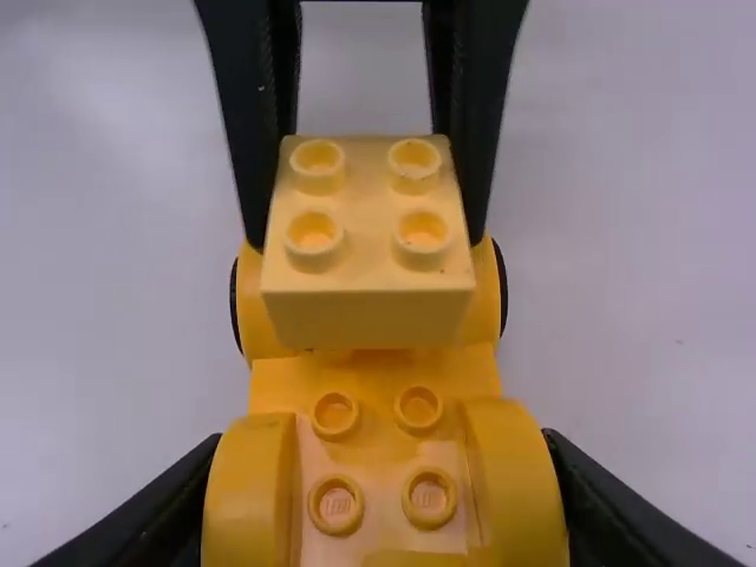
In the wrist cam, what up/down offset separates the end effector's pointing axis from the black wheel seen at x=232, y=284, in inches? Up by 1.2 inches.
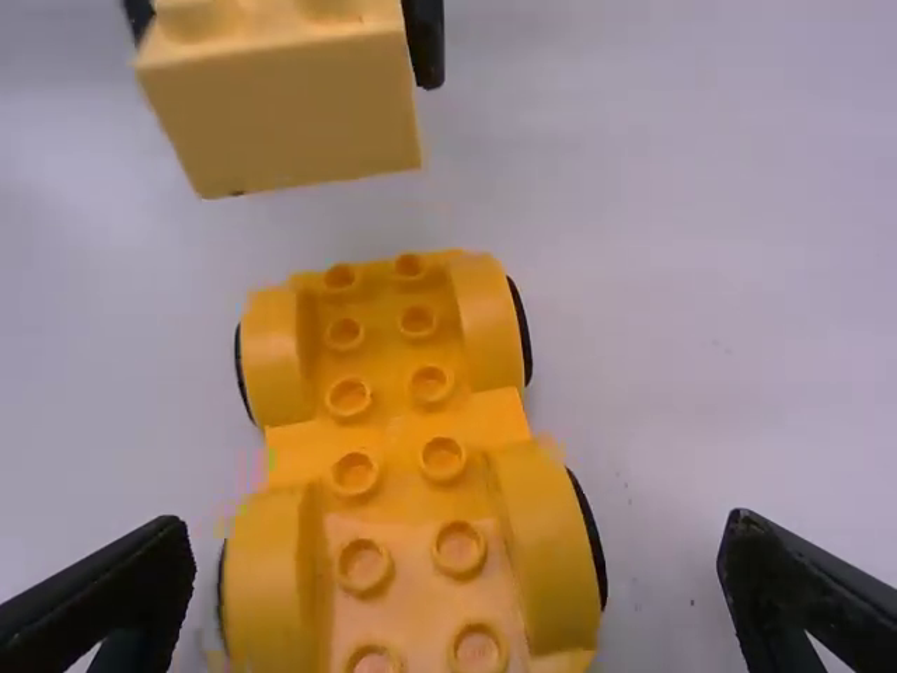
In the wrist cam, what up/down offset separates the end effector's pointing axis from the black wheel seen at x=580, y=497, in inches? Up by 0.3 inches.
